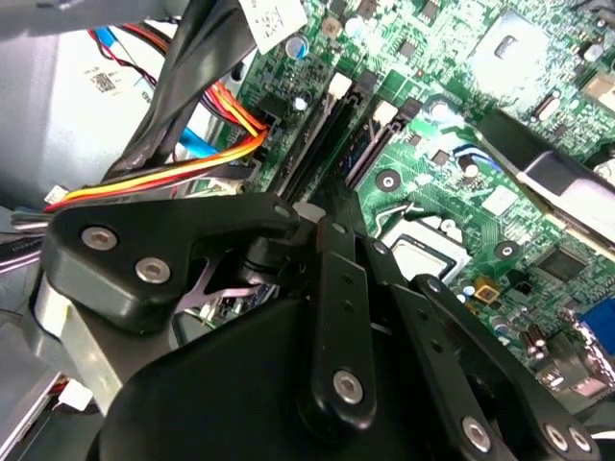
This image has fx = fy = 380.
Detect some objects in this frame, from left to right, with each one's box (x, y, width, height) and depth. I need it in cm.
- black plastic part: [41, 195, 259, 137]; 8.8 cm
- black cable bundle: [105, 0, 150, 179]; 9.5 cm
- green motherboard: [238, 0, 377, 366]; 14.9 cm
- black plastic part: [258, 93, 30, 33]; 15.1 cm
- black RAM slot: [281, 86, 84, 118]; 16.9 cm
- white plastic connector: [328, 73, 24, 27]; 14.1 cm
- black RAM slot: [346, 98, 76, 91]; 17.1 cm
- white plastic connector: [372, 101, 26, 25]; 14.6 cm
- black plastic part: [376, 168, 26, 25]; 18.2 cm
- black plastic part: [494, 240, 27, 20]; 19.6 cm

